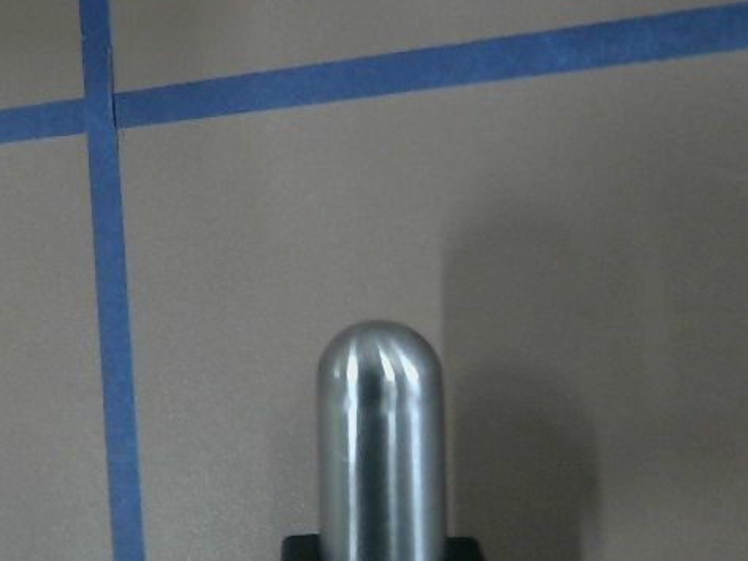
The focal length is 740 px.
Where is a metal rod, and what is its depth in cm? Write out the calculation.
Pixel: (381, 374)
Edge pixels: (319, 441), (442, 441)
Size in pixels = 442 - 319 = 123 px
Actual size ~ 2.3 cm
Distance from the camera = focal length * actual size / size in pixels = 740 * 2.3 / 123 = 13.8 cm
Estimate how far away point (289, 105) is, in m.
0.184
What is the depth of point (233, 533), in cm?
18.8
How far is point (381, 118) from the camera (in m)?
0.176
